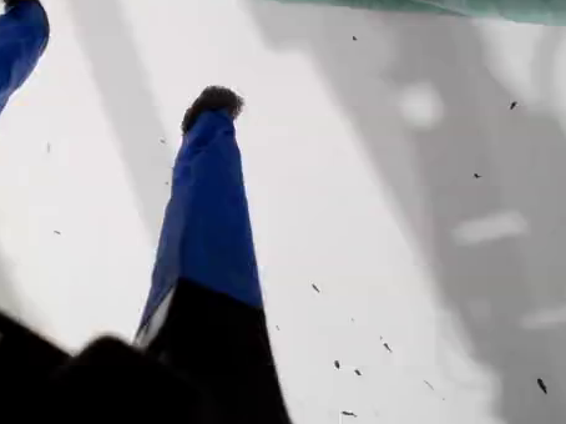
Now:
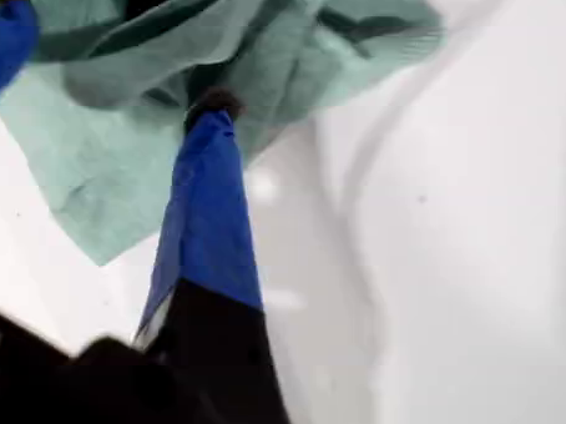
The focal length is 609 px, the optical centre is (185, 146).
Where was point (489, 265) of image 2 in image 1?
out of view
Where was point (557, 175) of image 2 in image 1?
out of view
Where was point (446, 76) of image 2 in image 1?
out of view
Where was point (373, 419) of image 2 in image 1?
out of view
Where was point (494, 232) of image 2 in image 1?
out of view
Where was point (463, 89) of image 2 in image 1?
out of view
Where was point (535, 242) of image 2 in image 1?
out of view
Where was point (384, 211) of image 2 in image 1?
out of view
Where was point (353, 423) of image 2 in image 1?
out of view
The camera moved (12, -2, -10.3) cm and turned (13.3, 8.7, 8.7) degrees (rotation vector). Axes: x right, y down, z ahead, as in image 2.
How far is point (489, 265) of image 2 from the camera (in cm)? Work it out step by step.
In image 1: out of view, so can't triangulate
Estimated depth ≈ 24.2 cm
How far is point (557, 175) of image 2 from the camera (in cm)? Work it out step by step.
In image 1: out of view, so can't triangulate
Estimated depth ≈ 22.4 cm
